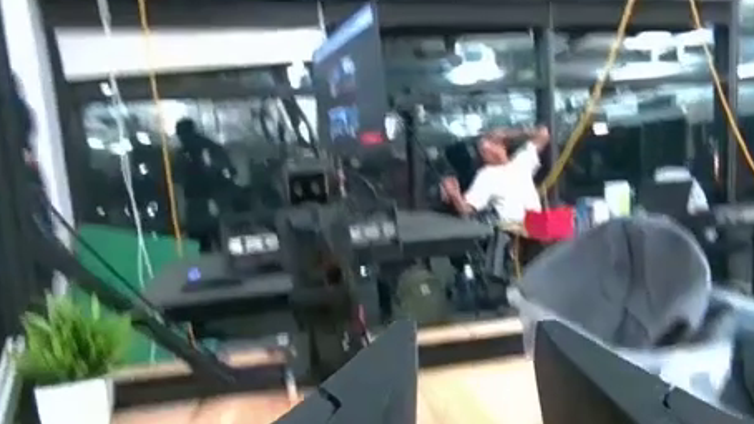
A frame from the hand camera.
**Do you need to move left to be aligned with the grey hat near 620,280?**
No

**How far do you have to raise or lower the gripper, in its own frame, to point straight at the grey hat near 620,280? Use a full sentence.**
The up/down move of the end effector in its own frame that lines it up with the grey hat near 620,280 is 15.5 cm down.

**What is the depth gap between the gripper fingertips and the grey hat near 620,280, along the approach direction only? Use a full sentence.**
The axial distance from the jaws to the grey hat near 620,280 is 38.1 cm.

